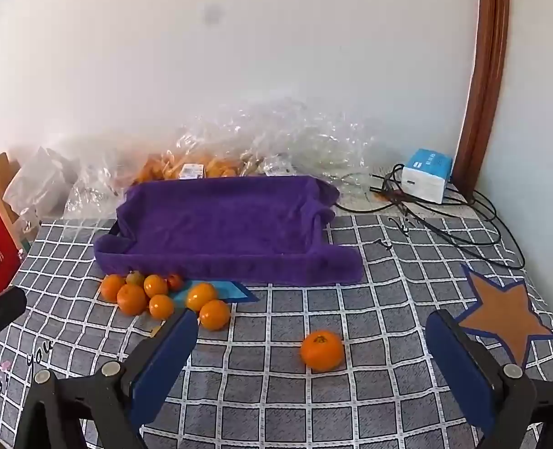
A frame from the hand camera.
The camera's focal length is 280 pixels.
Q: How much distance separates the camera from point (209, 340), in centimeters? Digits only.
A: 28.9
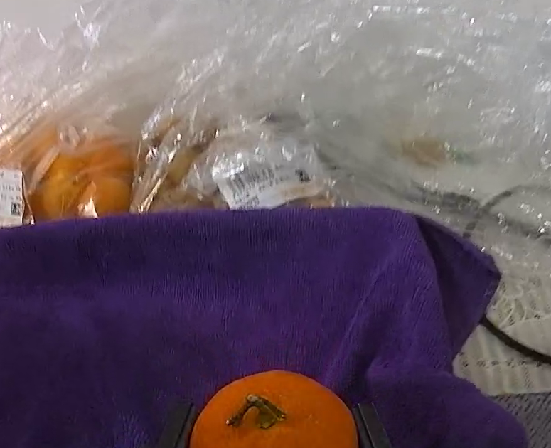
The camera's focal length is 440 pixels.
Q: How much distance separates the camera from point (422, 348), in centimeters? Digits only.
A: 13.7
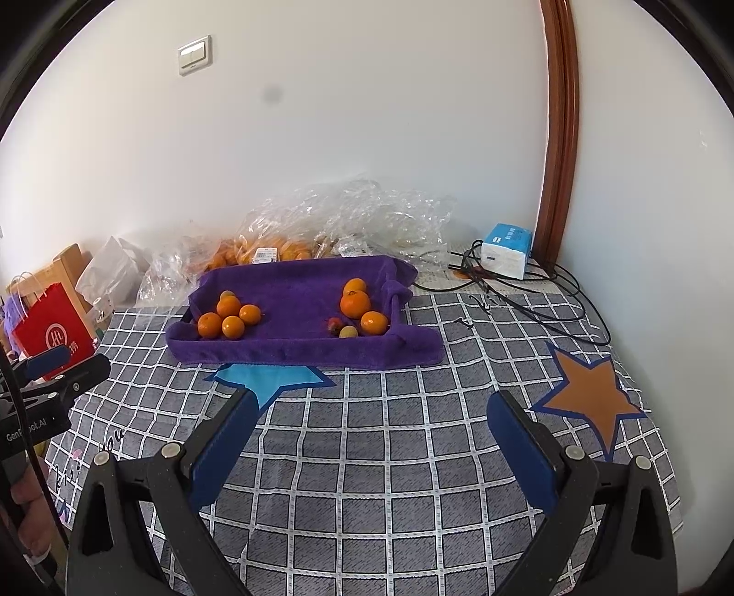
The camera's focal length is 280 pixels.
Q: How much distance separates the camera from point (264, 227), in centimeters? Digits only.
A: 55.2
